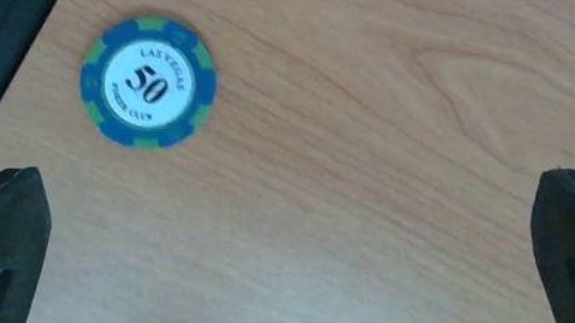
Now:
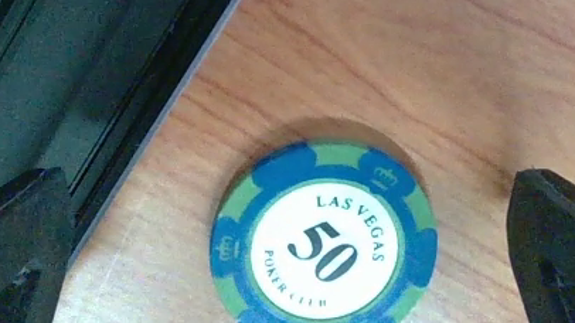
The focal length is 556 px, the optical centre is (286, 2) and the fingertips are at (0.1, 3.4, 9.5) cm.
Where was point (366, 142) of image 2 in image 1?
[167, 18]
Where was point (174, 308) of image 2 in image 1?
[62, 125]
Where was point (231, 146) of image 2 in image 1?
[90, 23]
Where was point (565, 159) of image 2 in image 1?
[290, 27]
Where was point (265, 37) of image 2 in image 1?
out of view
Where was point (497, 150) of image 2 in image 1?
[249, 23]
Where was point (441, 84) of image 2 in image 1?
out of view
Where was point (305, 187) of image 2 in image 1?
[133, 44]
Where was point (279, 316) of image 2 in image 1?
[124, 126]
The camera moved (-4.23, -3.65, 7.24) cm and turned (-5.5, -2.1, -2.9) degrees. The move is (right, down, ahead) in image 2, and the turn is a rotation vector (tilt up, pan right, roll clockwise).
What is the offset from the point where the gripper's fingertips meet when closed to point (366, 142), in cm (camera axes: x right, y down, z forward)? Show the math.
Match in image 1: (167, 18)
Lens distortion: small
With the camera's turn undone = (167, 18) rotated by (5.5, 2.1, 2.9) degrees = (189, -41)
Shift in y = -41 - 142 = -183 px
Pixels from centre = -41 - 2 = -43 px
Depth = (focal length * move down - pixels from centre * move ahead) / shift = (556 * (-3.65) - (-43) * 7.24) / (-183) = (-2029.4 - (-311.32)) / (-183) = -1718.08 / (-183) = 9.4 cm
Right of the camera = (x - centre x) * depth / focal length = (366 - 286) * 9.4 / 556 = 1.4 cm
Down from the camera = (y - centre y) * depth / focal length = (142 - 2) * 9.4 / 556 = 2.4 cm
Offset = (right, down, depth) - fingertips = (1.4, 2.4, 9.4) - (0.1, 3.4, 9.5) = (1.3, -1.0, -0.1) cm
If I closed now, would that point be between the fingertips? maybe
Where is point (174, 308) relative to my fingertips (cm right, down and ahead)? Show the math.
Match in image 1: (62, 125)
Lens distortion: small
With the camera's turn undone = (62, 125) rotated by (5.5, 2.1, 2.9) degrees = (84, 58)
Shift in y = 58 - 308 = -250 px
Pixels from centre = 58 - 2 = 56 px
Depth = (focal length * move down - pixels from centre * move ahead) / shift = (556 * (-3.65) - 56 * 7.24) / (-250) = (-2029.4 - 405.44) / (-250) = -2434.84 / (-250) = 9.7 cm
Right of the camera = (x - centre x) * depth / focal length = (174 - 286) * 9.7 / 556 = -2.0 cm
Down from the camera = (y - centre y) * depth / focal length = (308 - 2) * 9.7 / 556 = 5.3 cm
Offset = (right, down, depth) - fingertips = (-2.0, 5.3, 9.7) - (0.1, 3.4, 9.5) = (-2.1, 1.9, 0.2) cm
If I closed now, would that point be between the fingertips? no
